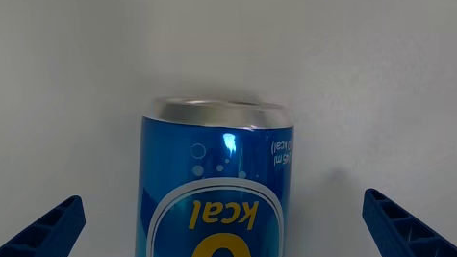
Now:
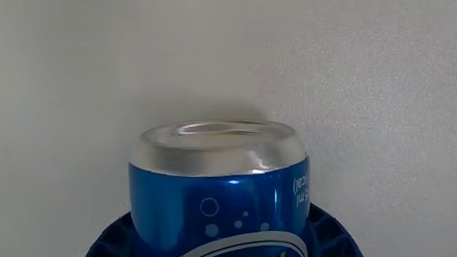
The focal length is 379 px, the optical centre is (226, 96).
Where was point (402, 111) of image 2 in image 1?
[386, 96]
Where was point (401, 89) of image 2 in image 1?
[385, 77]
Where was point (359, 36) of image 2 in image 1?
[349, 28]
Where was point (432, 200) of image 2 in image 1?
[411, 177]
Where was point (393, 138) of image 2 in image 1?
[377, 120]
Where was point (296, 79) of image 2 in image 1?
[292, 65]
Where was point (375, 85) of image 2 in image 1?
[362, 72]
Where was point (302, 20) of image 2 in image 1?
[299, 13]
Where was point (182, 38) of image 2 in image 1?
[191, 25]
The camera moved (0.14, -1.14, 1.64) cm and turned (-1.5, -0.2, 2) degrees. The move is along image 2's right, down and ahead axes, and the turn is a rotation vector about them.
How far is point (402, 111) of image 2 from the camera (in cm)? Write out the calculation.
Same point in image 1: (386, 96)
Lens distortion: small
With the camera's turn undone = (386, 96) rotated by (1.5, 0.2, -2) degrees = (387, 80)
Parallax in y = 80 − 111 = -31 px
Pixels from centre = 80 − 96 = -16 px
Depth = (focal length × move down − pixels from centre × move ahead) / parallax = (379 × (-1.14) − (-16) × 1.64) / (-31) = (-432.06 − (-26.24)) / (-31) = -405.82 / (-31) = 13.1 cm
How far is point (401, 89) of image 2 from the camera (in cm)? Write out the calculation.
Same point in image 1: (385, 77)
Lens distortion: small
With the camera's turn undone = (385, 77) rotated by (1.5, 0.2, -2) degrees = (386, 61)
Parallax in y = 61 − 89 = -28 px
Pixels from centre = 61 − 96 = -35 px
Depth = (focal length × move down − pixels from centre × move ahead) / parallax = (379 × (-1.14) − (-35) × 1.64) / (-28) = (-432.06 − (-57.4)) / (-28) = -374.66 / (-28) = 13.4 cm
